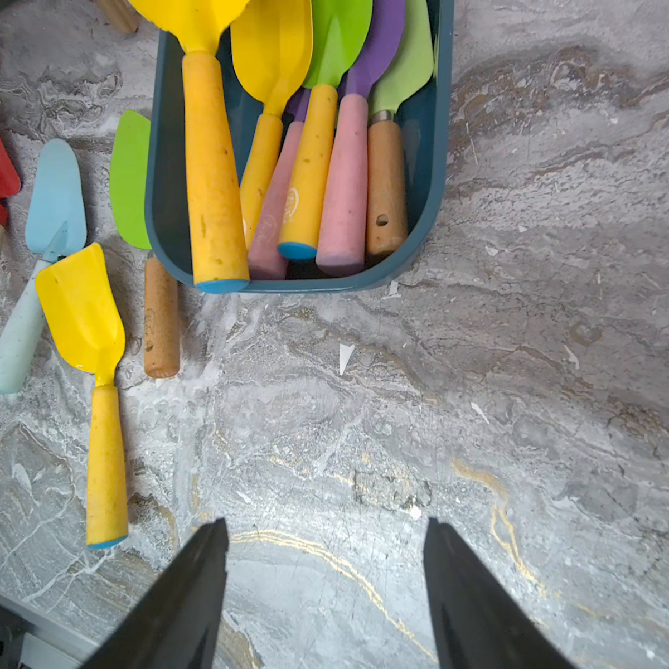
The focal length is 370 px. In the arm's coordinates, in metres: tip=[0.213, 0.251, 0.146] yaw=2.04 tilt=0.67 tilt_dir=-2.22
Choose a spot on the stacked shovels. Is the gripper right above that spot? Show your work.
Stacked shovels: pixel (353, 168)
Going straight down, the gripper lands at: (405, 451)
Gap right in the picture ~ -0.018 m
Gap up in the picture ~ 0.144 m
Picture right, in the arm's axes = (cos(yaw), sin(yaw)) = (cos(2.04), sin(2.04)) = (-0.452, 0.892)
Picture up, in the arm's axes = (-sin(yaw), cos(yaw)) = (-0.892, -0.452)
Move = gap right * picture right + gap up * picture up = -0.018 * (-0.452, 0.892) + 0.144 * (-0.892, -0.452) = (-0.120, -0.081) m
Goal = tip + move = (0.213, 0.251) + (-0.120, -0.081) = (0.093, 0.170) m
Distance to move = sqrt((-0.120)**2 + (-0.081)**2) = 0.145 m
Lined up (within 0.02 m)? 0.145 >= 0.02, so no
